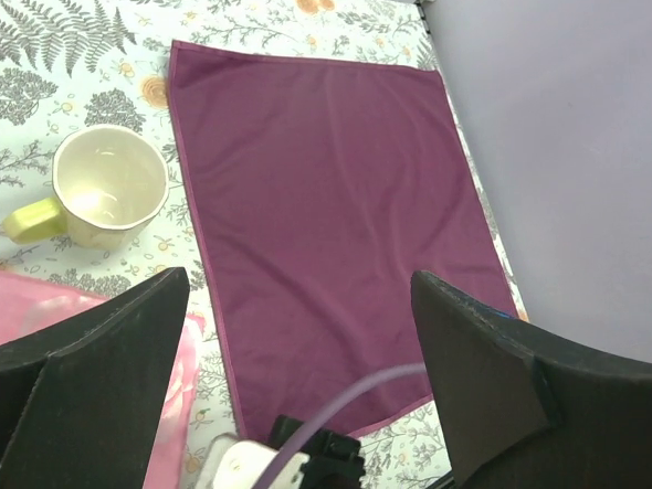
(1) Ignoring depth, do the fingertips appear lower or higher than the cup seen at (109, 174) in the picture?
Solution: Lower
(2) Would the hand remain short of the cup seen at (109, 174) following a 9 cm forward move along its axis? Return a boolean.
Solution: True
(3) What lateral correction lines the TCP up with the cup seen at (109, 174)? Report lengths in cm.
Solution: left by 17.0
